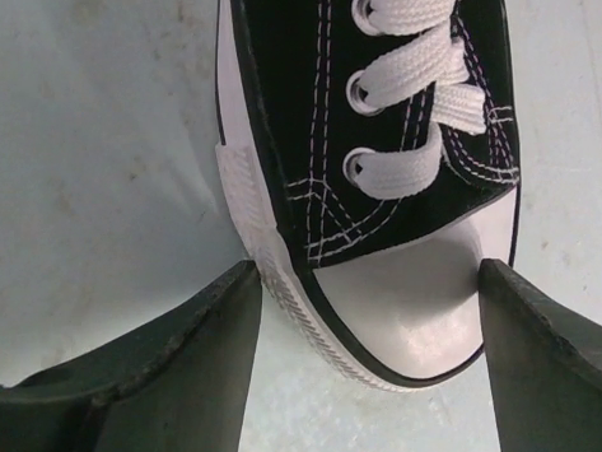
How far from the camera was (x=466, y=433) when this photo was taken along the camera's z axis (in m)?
0.211

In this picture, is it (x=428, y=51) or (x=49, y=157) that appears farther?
(x=49, y=157)

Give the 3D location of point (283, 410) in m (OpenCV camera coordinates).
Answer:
(-0.005, 0.056, 0.171)

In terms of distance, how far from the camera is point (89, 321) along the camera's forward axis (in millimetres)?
141

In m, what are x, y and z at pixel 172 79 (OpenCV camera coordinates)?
(-0.031, -0.036, 0.139)

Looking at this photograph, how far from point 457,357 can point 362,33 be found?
0.285 feet

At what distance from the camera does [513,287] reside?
0.375 ft

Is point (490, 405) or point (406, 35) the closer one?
point (406, 35)

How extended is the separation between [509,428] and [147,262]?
9.5 centimetres

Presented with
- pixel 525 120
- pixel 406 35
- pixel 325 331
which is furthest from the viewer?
pixel 525 120

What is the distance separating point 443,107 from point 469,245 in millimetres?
37

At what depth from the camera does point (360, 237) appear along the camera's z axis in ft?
0.392

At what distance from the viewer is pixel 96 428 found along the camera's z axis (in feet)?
0.208

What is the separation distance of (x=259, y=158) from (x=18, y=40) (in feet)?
0.190

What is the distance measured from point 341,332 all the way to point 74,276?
0.211 ft

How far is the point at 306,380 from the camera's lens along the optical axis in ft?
0.566

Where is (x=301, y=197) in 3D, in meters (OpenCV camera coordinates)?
(0.000, -0.006, 0.116)

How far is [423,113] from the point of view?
11.4 centimetres

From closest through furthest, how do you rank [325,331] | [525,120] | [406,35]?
[406,35]
[325,331]
[525,120]

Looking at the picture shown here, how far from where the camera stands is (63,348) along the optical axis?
0.458 ft

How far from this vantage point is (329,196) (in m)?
0.116

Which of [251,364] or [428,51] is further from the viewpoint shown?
[251,364]

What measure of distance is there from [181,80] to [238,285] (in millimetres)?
54
